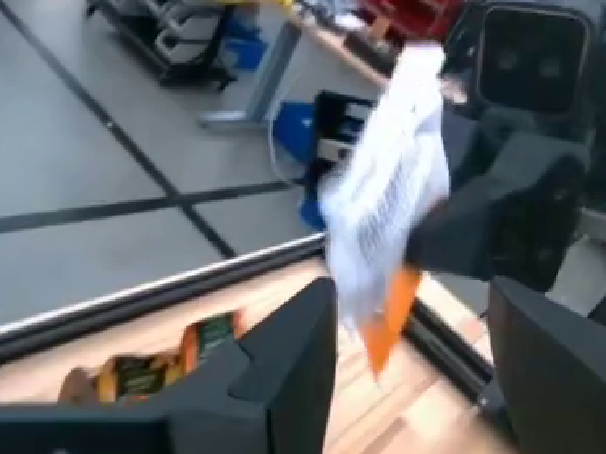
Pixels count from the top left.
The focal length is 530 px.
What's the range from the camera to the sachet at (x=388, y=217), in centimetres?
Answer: Approx. 12.8 cm.
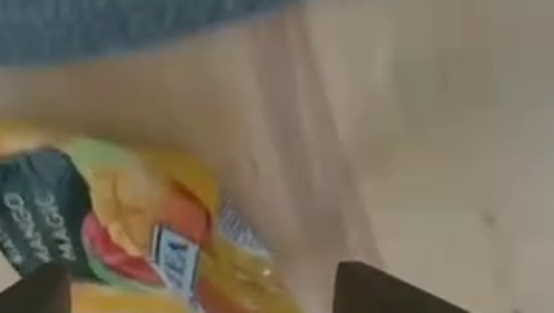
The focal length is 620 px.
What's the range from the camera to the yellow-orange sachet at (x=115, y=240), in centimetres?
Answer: Approx. 11.9 cm.
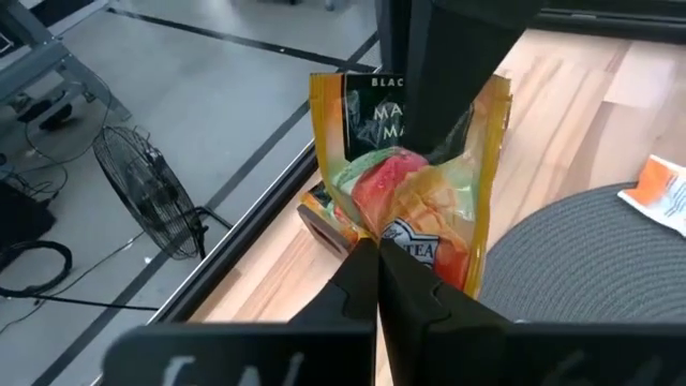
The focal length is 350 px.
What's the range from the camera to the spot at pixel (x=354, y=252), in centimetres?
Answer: Approx. 9.2 cm.
